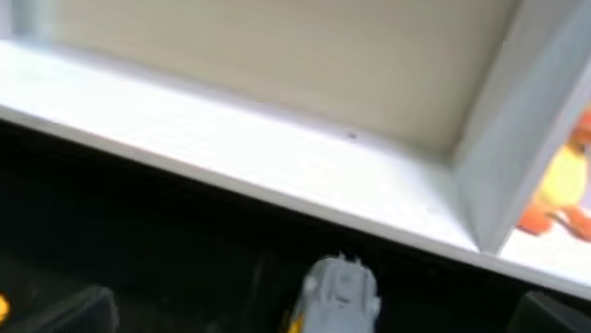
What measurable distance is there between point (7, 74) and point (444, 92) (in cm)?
43.7

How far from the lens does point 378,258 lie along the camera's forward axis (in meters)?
0.424

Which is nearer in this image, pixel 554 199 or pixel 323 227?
pixel 554 199

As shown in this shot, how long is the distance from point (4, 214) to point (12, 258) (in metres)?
0.061

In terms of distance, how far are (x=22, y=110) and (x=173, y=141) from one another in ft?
0.397

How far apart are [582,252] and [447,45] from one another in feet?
0.763

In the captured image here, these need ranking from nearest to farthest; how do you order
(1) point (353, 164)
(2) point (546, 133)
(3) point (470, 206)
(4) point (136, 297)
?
(2) point (546, 133) < (4) point (136, 297) < (3) point (470, 206) < (1) point (353, 164)

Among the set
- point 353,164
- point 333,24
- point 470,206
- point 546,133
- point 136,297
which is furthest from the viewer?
point 333,24

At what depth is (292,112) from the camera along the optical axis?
18.76 inches

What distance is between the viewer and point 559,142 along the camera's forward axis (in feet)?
0.881

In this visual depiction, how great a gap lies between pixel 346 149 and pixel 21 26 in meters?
0.414

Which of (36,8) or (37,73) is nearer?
(37,73)

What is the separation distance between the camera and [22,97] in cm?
34.9

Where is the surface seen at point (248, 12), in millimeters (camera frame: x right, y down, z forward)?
(-51, -168, 461)

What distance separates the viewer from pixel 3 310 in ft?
0.707

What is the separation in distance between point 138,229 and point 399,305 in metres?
0.249

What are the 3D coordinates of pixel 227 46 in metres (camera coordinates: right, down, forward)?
(-0.078, -0.136, 0.481)

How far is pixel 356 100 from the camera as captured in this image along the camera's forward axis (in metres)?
0.479

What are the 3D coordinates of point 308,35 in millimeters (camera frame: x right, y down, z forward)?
(14, -142, 459)

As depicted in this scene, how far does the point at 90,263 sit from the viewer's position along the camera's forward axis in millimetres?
328

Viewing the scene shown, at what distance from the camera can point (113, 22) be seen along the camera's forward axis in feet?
1.615

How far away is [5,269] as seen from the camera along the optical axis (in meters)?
0.301

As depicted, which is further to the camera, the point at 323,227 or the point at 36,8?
the point at 36,8
